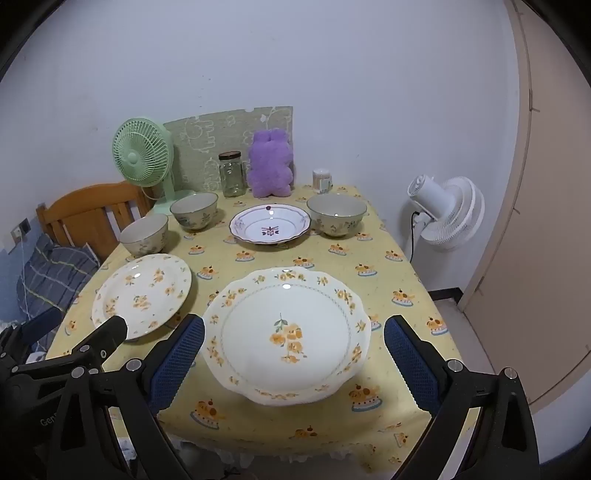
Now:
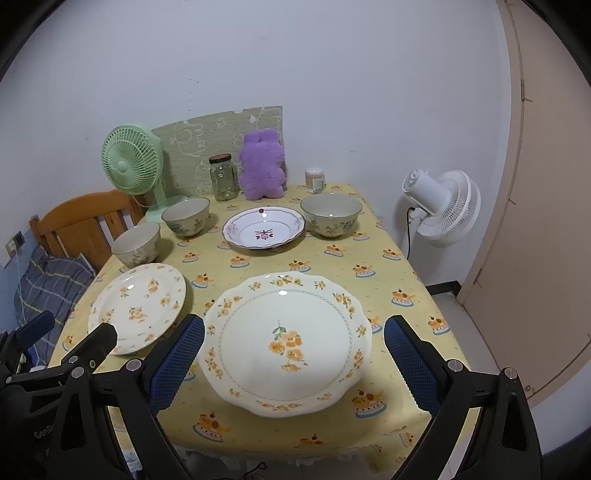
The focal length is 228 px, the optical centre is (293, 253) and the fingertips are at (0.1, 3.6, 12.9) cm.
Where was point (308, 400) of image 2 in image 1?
[306, 391]
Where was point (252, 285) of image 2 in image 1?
[257, 278]
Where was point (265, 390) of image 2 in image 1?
[263, 380]
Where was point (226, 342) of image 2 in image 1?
[228, 332]
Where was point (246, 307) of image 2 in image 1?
[249, 299]
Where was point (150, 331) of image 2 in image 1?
[153, 319]
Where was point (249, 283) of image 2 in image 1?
[254, 276]
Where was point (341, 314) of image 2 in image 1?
[341, 310]
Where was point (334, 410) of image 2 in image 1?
[330, 402]
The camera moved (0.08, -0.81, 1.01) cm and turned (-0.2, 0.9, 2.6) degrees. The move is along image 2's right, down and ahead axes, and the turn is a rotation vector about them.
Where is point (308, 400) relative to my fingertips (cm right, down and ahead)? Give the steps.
In image 1: (306, 391)
Lens distortion: too large to triangulate
Estimated depth ~ 19.9 cm
Right of the camera ~ 1.5 cm
Down from the camera ~ 15.2 cm
From the fingertips = (right, down, depth) - fingertips = (1.5, 15.2, 19.9) - (0.1, 3.6, 12.9) = (1.4, 11.6, 7.0) cm
Is that point where the fingertips would close? no
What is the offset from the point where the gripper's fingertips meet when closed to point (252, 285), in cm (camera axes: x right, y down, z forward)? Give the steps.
In image 1: (257, 278)
Lens distortion: small
With the camera's turn undone = (257, 278) rotated by (0.2, -0.9, -2.6) degrees = (254, 279)
Disparity in y = 279 - 285 = -6 px, too small to triangulate
Estimated depth ~ 33.4 cm
Right of the camera ~ -6.1 cm
Down from the camera ~ 4.9 cm
From the fingertips = (right, down, depth) - fingertips = (-6.1, 4.9, 33.4) - (0.1, 3.6, 12.9) = (-6.2, 1.3, 20.5) cm
Is that point where the fingertips would close? no
